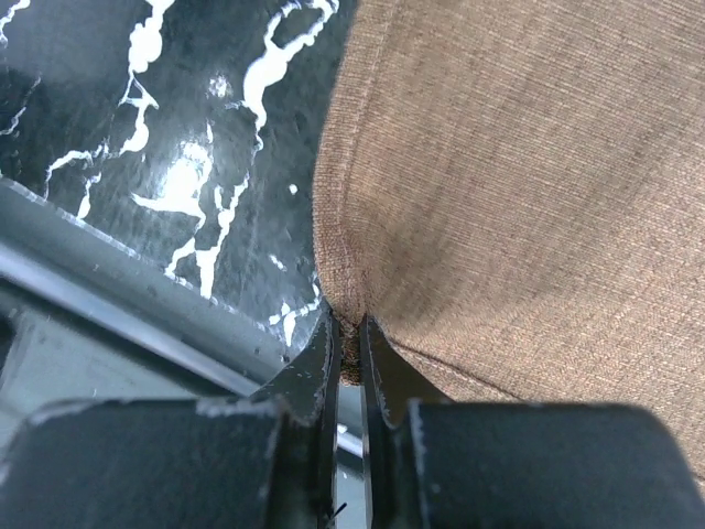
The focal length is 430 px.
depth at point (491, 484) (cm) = 3.0
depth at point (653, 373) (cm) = 14.8
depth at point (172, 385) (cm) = 17.2
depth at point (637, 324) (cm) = 14.3
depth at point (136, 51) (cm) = 12.1
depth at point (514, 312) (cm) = 14.6
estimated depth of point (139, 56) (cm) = 12.2
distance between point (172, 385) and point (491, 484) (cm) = 16.8
